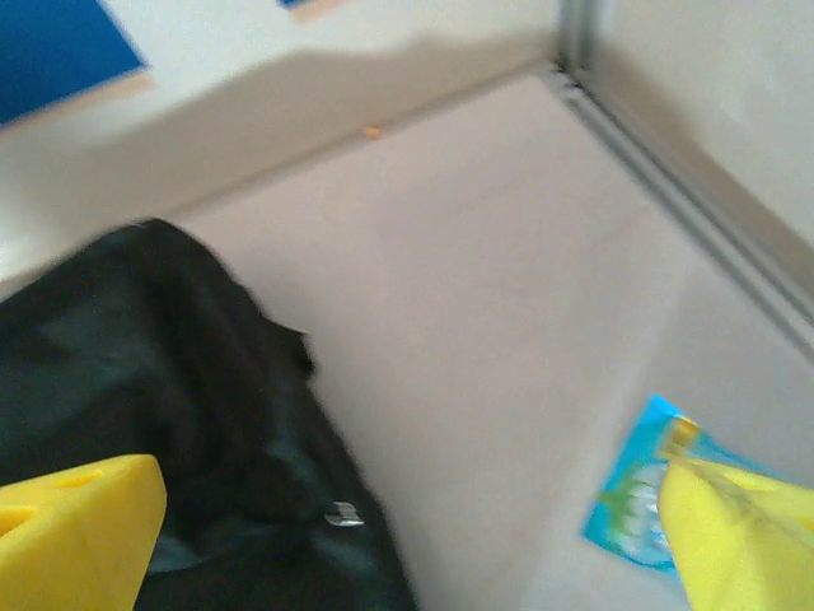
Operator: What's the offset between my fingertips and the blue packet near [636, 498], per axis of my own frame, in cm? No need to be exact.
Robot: right: 13cm, down: 15cm, forward: 13cm
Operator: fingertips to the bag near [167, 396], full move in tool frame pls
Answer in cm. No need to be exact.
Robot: left: 14cm, down: 10cm, forward: 16cm
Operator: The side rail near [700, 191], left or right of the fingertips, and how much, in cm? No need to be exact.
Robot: right: 23cm
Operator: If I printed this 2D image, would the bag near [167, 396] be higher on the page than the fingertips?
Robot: yes
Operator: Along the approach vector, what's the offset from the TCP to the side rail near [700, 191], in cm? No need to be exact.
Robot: about 33cm
